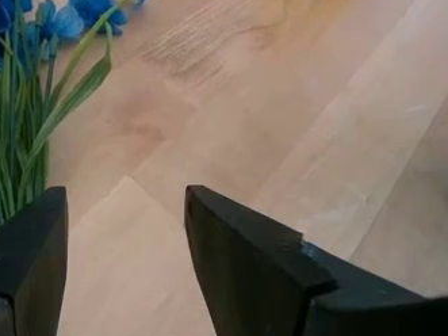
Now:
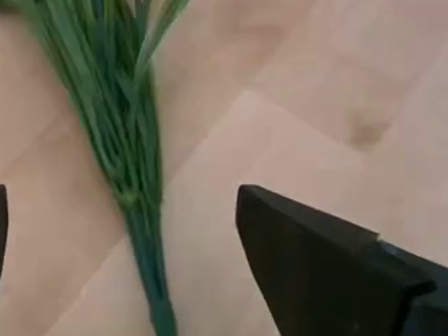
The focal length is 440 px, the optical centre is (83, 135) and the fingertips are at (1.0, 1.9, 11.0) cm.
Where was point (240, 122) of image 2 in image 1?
[115, 203]
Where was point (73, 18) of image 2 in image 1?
out of view
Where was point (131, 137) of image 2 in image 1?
[19, 205]
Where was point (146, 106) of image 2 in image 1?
[37, 179]
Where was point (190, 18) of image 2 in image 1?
[91, 111]
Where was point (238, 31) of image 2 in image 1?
[128, 128]
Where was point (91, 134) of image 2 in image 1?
out of view
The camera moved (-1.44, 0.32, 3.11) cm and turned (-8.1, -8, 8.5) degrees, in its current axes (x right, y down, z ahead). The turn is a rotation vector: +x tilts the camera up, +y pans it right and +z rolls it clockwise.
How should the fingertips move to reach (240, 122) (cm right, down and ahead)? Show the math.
Match in image 1: (115, 203)
Lens distortion: small
Without the rotation = (115, 203) rotated by (8.1, 8, -8.5) degrees = (182, 131)
Parallax in x = 182 − 240 = -58 px
Pixels from centre = 182 − 83 = 99 px
Depth = (focal length × move right − pixels from centre × move ahead) / parallax = (440 × (-1.44) − 99 × 3.11) / (-58) = (-633.6 − 307.89) / (-58) = -941.49 / (-58) = 16.2 cm
Right of the camera = (x − centre x) × depth / focal length = (240 − 83) × 16.2 / 440 = 5.8 cm
Down from the camera = (y − centre y) × depth / focal length = (122 − 135) × 16.2 / 440 = -0.5 cm
Offset = (right, down, depth) − fingertips = (5.8, -0.5, 16.2) − (1.0, 1.9, 11.0) = (4.8, -2.4, 5.2) cm
If I closed now, would that point be between the fingertips? no
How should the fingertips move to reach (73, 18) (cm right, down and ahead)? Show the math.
Match in image 1: out of view, so can't triangulate
Depth ≈ 16.0 cm
Right of the camera = (x − centre x) × depth / focal length = (73 − 83) × 16.0 / 440 = -0.4 cm
Down from the camera = (y − centre y) × depth / focal length = (18 − 135) × 16.0 / 440 = -4.3 cm
Offset = (right, down, depth) − fingertips = (-0.4, -4.3, 16.0) − (1.0, 1.9, 11.0) = (-1.4, -6.2, 5.0) cm
If I closed now, would that point be between the fingertips? no
